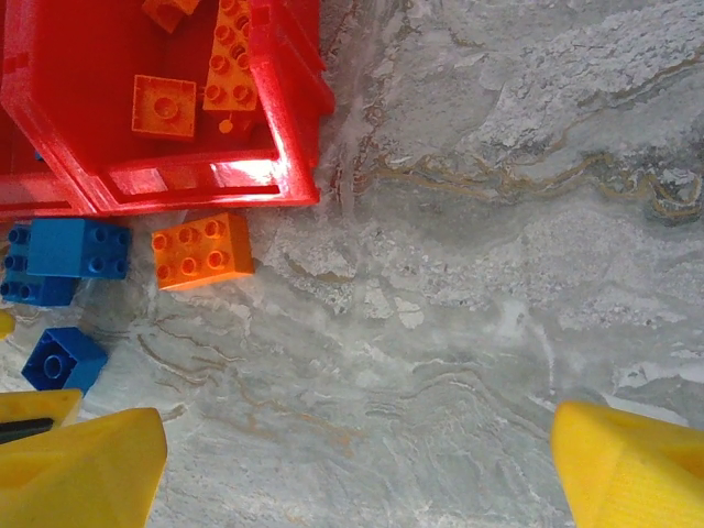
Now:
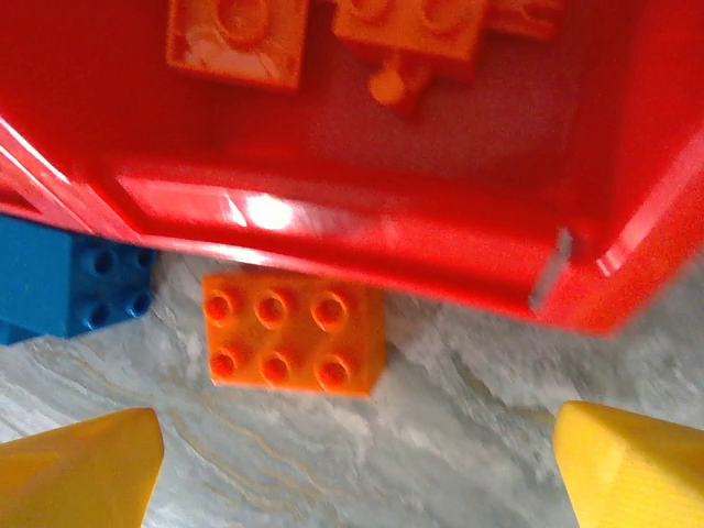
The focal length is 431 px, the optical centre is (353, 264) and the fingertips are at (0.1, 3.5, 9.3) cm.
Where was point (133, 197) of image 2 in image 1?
[116, 183]
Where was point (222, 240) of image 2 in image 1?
[157, 199]
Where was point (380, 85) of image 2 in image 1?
[223, 126]
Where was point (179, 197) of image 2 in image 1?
[136, 177]
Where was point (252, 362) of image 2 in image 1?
[178, 268]
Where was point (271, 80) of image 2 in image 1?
[180, 134]
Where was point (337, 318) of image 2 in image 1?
[215, 231]
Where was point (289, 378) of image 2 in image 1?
[196, 270]
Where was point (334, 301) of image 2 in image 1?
[212, 222]
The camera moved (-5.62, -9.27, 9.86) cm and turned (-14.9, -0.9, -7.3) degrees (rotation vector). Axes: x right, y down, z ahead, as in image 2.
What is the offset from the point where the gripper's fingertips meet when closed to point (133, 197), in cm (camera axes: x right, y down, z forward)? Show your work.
In image 1: (116, 183)
Lens distortion: small
Corrected for the turn = (116, 183) rotated by (14.9, 0.9, 7.3) degrees = (123, 26)
Parallax in y = 26 − 197 = -171 px
Pixels from centre = 26 − 264 = -238 px
Depth = (focal length × move down − pixels from centre × move ahead) / parallax = (431 × (-9.27) − (-238) × 9.86) / (-171) = (-3995.37 − (-2346.68)) / (-171) = -1648.69 / (-171) = 9.6 cm
Right of the camera = (x − centre x) × depth / focal length = (133 − 353) × 9.6 / 431 = -4.9 cm
Down from the camera = (y − centre y) × depth / focal length = (197 − 264) × 9.6 / 431 = -1.5 cm
From the fingertips = (right, down, depth) − fingertips = (-4.9, -1.5, 9.6) − (0.1, 3.5, 9.3) = (-5.0, -5.0, 0.3) cm
Between the fingers? no
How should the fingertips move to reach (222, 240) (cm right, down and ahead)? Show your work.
In image 1: (157, 199)
Lens distortion: small
Corrected for the turn = (157, 199) rotated by (14.9, 0.9, 7.3) degrees = (167, 51)
Parallax in y = 51 − 240 = -189 px
Pixels from centre = 51 − 264 = -213 px
Depth = (focal length × move down − pixels from centre × move ahead) / parallax = (431 × (-9.27) − (-213) × 9.86) / (-189) = (-3995.37 − (-2100.18)) / (-189) = -1895.19 / (-189) = 10.0 cm
Right of the camera = (x − centre x) × depth / focal length = (222 − 353) × 10.0 / 431 = -3.0 cm
Down from the camera = (y − centre y) × depth / focal length = (240 − 264) × 10.0 / 431 = -0.6 cm
From the fingertips = (right, down, depth) − fingertips = (-3.0, -0.6, 10.0) − (0.1, 3.5, 9.3) = (-3.1, -4.1, 0.7) cm
Between the fingers? no
